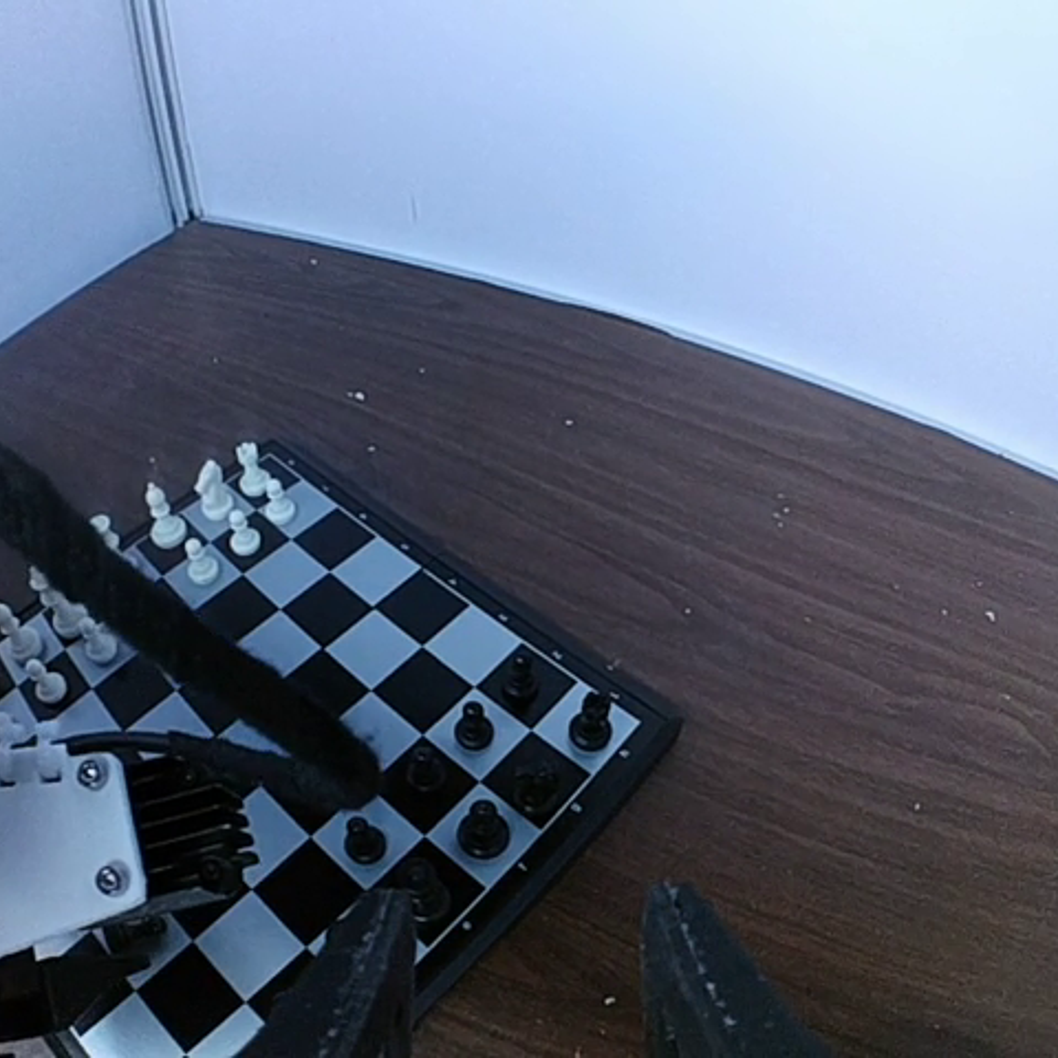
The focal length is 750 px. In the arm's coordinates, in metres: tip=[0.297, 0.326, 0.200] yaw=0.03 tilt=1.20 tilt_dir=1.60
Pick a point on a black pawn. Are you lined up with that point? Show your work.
Black pawn: at (486, 836)
Spot straight below the gripper: (529, 1046)
Offset right in the image ≈ -0.016 m
Offset up in the image ≈ 0.078 m
Image right, in the arm's axes = (cos(yaw), sin(yaw)) = (cos(0.03), sin(0.03)) = (1.000, 0.030)
Image up, in the arm's axes = (-sin(yaw), cos(yaw)) = (-0.030, 1.000)
Move = offset right × image right + offset up × image up = -0.016 × (1.000, 0.030) + 0.078 × (-0.030, 1.000) = (-0.018, 0.078) m
Target = tip + move = (0.297, 0.326) + (-0.018, 0.078) = (0.279, 0.404) m
Length of the move = √((-0.018)² + 0.078²) = 0.080 m
Lined up (within 0.02 m)? 0.080 ≥ 0.02, so no
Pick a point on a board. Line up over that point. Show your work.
Board: at (347, 600)
Spot straight below the gripper: (529, 1046)
Offset right in the image ≈ -0.083 m
Offset up in the image ≈ 0.194 m
Image right, in the arm's axes = (cos(yaw), sin(yaw)) = (cos(0.03), sin(0.03)) = (1.000, 0.030)
Image up, in the arm's axes = (-sin(yaw), cos(yaw)) = (-0.030, 1.000)
Move = offset right × image right + offset up × image up = -0.083 × (1.000, 0.030) + 0.194 × (-0.030, 1.000) = (-0.089, 0.192) m
Target = tip + move = (0.297, 0.326) + (-0.089, 0.192) = (0.208, 0.518) m
Length of the move = √((-0.089)² + 0.192²) = 0.212 m
Lined up before the move (within 0.02 m)? 0.212 ≥ 0.02, so no
